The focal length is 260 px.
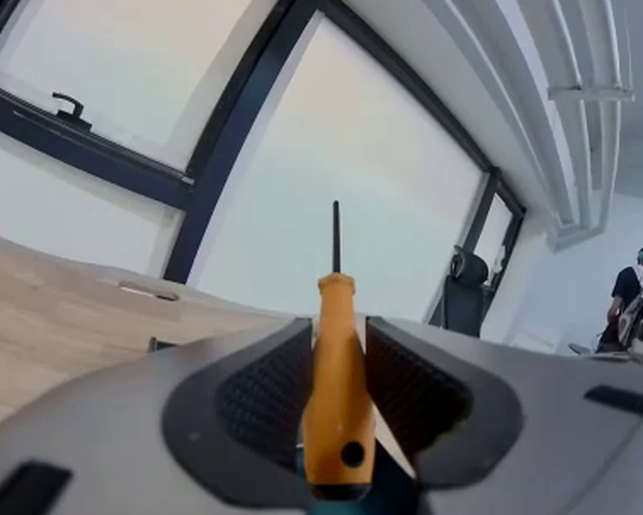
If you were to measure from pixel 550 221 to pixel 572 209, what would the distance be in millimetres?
495

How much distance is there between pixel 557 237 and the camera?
239.9cm

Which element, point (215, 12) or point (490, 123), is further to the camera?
point (490, 123)

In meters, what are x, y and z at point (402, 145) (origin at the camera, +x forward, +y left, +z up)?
(1.114, -0.391, 0.528)

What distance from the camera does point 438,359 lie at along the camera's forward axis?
78 millimetres

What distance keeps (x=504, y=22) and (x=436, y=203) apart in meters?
0.997

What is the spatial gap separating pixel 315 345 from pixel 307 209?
903 mm

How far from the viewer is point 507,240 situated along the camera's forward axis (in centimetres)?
220.9

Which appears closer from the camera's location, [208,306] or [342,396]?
[342,396]

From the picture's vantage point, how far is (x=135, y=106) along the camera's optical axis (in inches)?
22.33

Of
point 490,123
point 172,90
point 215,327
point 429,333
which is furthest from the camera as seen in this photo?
point 490,123

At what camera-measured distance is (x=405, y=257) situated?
4.685 ft

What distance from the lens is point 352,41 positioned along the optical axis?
790 mm

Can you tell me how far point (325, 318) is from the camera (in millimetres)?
126

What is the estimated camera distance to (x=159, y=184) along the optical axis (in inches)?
25.82

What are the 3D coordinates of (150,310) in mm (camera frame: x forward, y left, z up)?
(411, 292, -102)

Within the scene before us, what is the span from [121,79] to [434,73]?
1.199m

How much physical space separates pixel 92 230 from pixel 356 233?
1.000 metres

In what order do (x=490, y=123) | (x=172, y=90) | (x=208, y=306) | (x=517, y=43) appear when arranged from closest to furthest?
(x=208, y=306) → (x=172, y=90) → (x=517, y=43) → (x=490, y=123)

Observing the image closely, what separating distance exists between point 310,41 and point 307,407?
1.040 m

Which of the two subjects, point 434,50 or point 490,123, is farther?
point 490,123

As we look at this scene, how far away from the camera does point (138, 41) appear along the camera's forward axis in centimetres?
48.1

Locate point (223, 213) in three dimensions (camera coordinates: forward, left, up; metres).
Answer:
(0.837, 0.332, 0.141)
